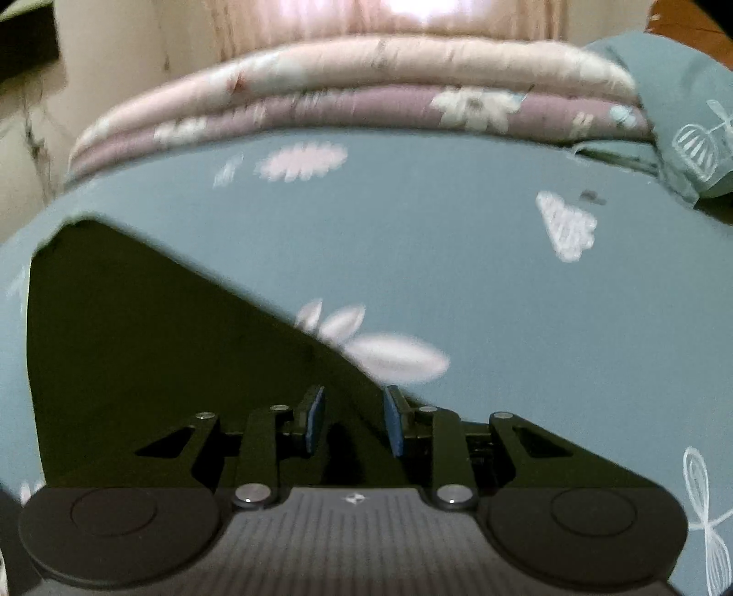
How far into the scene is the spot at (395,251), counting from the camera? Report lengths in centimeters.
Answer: 29.3
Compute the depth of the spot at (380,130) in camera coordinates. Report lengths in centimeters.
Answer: 58.5
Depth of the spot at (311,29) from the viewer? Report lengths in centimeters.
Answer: 160.1
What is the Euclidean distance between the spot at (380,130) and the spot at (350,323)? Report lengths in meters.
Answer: 0.501
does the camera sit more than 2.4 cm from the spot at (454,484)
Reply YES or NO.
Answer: YES
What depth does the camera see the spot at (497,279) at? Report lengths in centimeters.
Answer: 25.5
